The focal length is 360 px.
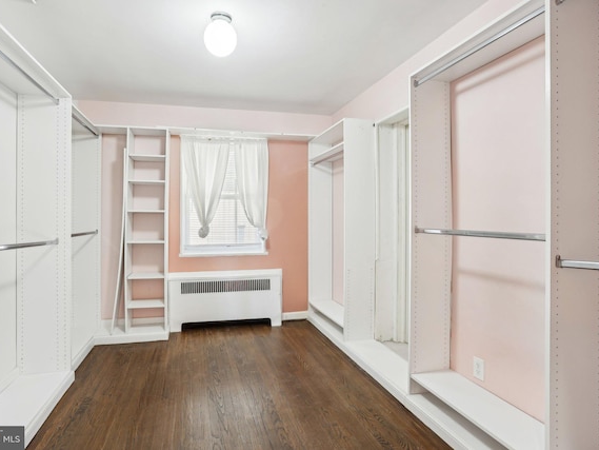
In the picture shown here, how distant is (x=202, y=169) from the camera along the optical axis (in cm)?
405

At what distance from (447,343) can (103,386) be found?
2.52m

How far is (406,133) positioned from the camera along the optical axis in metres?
3.33

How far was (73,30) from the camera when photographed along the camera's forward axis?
2.47 metres

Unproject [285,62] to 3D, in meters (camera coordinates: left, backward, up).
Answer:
(0.12, -3.06, 1.38)

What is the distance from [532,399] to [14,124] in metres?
3.68

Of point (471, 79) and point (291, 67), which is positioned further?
point (291, 67)

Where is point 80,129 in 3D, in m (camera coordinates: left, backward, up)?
(2.13, -3.44, 0.93)

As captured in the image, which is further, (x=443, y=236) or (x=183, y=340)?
(x=183, y=340)

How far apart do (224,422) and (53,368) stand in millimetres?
1412

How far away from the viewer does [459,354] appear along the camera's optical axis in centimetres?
247

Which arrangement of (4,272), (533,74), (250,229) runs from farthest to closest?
(250,229)
(4,272)
(533,74)

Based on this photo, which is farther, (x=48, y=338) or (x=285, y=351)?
(x=285, y=351)

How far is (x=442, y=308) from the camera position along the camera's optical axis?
8.15ft

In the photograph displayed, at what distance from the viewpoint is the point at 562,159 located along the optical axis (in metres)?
1.47

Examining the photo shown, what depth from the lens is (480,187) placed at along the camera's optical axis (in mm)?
2318

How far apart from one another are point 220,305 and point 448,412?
2.56 m

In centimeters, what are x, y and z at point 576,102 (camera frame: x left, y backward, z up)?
(-114, -152, 51)

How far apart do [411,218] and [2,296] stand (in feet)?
9.09

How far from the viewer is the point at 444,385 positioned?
2266 mm

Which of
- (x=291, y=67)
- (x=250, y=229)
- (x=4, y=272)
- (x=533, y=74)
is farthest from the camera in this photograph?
(x=250, y=229)

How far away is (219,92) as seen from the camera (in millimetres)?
3727

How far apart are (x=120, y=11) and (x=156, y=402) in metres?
2.57
